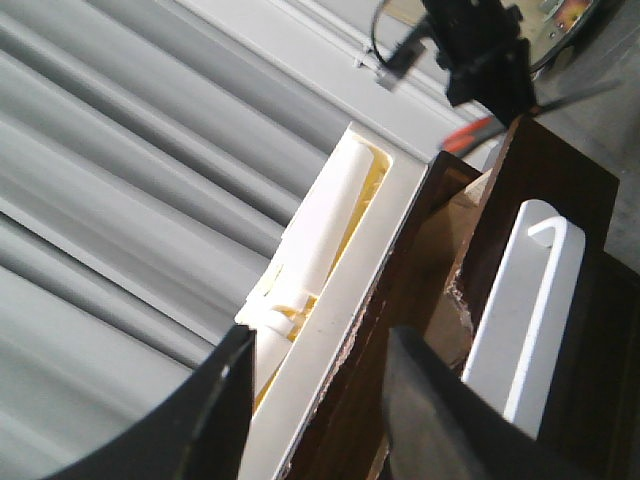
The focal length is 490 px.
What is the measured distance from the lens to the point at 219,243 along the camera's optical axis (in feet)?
2.873

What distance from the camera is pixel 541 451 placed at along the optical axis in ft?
0.223

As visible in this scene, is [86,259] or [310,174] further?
[310,174]

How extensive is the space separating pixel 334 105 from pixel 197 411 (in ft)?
3.708

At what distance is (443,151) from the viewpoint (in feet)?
1.316

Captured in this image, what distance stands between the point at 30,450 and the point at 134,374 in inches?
6.45

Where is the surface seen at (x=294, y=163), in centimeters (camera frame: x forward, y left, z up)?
(102.8, 5.4, 11.8)

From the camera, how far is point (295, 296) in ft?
1.070

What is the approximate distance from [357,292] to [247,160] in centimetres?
73.2

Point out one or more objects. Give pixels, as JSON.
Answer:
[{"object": "scissors", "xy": [479, 129]}]

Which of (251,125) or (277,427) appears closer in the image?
(277,427)

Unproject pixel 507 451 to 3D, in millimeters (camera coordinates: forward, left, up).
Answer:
(67, -25, -31)

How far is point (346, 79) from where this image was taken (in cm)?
119.1

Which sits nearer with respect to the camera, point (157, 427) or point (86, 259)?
point (157, 427)

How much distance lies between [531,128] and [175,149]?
0.774 meters

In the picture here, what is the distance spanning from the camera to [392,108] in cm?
119.9

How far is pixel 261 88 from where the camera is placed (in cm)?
110.3

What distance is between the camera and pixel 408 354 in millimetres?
99
